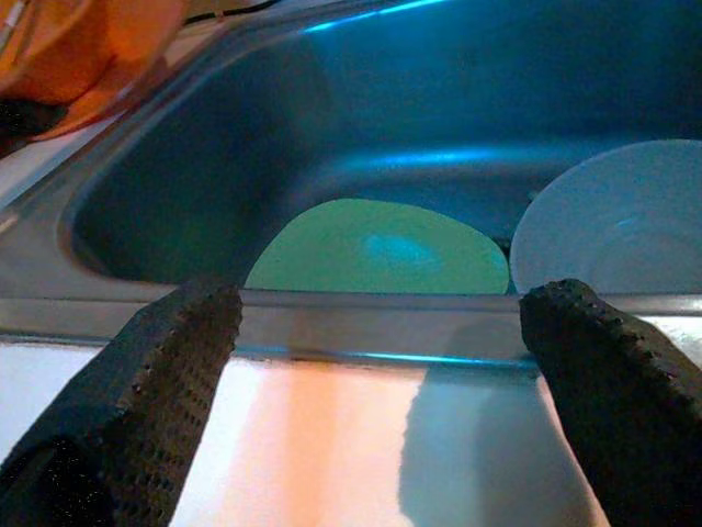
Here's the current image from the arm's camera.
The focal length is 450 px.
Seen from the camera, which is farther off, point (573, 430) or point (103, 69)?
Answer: Point (103, 69), by depth.
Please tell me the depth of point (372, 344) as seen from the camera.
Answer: I'd say 117 millimeters.
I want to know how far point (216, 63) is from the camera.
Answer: About 400 millimeters from the camera.
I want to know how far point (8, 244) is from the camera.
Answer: The camera is 231 millimeters from point (8, 244).
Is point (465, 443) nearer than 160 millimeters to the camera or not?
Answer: Yep
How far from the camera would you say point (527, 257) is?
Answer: Approximately 331 millimeters.
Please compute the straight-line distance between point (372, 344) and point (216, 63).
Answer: Somewhere around 369 millimeters.
